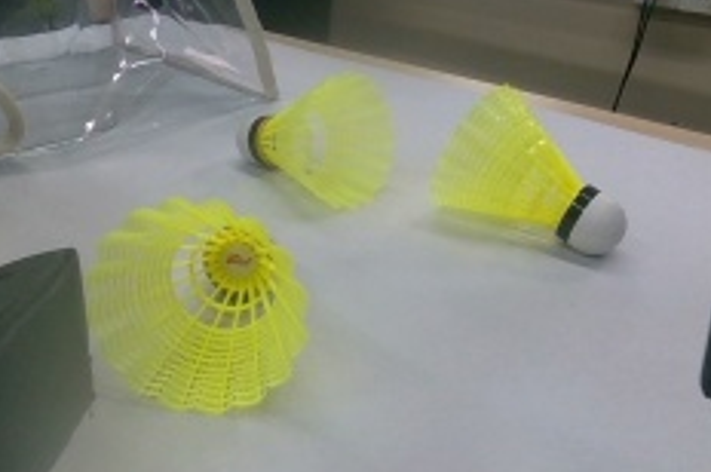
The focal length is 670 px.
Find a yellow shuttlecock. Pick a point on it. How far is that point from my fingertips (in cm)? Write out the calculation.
Where the fingertips would meet: pixel (389, 267), depth ≈ 11.2 cm
Yellow shuttlecock: pixel (200, 298), depth ≈ 23.0 cm
Forward = object depth - fingertip depth = 23.0 - 11.2 = 11.8 cm
Right of the fingertips ≈ -5.6 cm
Down from the fingertips ≈ 1.8 cm
Total distance = sqrt(forward^2 + right^2 + down^2) = sqrt(11.8^2 + (-5.6)^2 + 1.8^2) = 13.2 cm
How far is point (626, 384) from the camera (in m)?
0.22
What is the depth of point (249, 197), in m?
0.33
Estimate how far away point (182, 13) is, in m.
0.41
